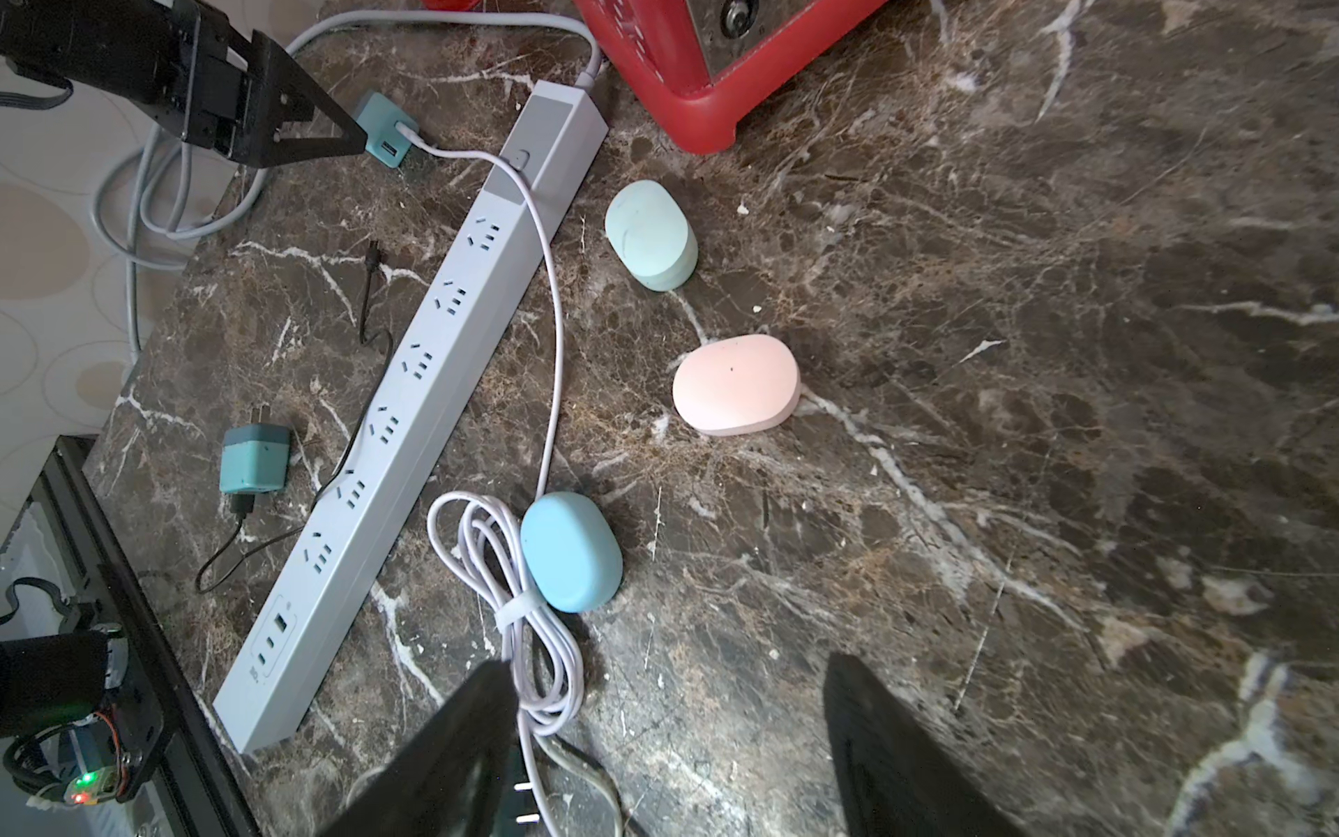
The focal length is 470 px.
Input: the mint earbud case at (650, 235), width
Output: 4.1 centimetres
Input: Measure the mint earbud case at (650, 235) to the blue earbud case at (573, 552), straight line.
Output: 15.7 centimetres
Input: What size is the pink earbud case at (737, 388) along its longest edge?
Output: 5.9 centimetres
Input: Before I pick it up, is the pink earbud case at (737, 388) wider than 5.9 centimetres?
Output: no
Input: Distance between the pink earbud case at (737, 388) and the red toaster at (681, 95) please
Output: 14.7 centimetres
Input: What is the longest dimension of the mint earbud case at (650, 235)?
Output: 6.2 centimetres
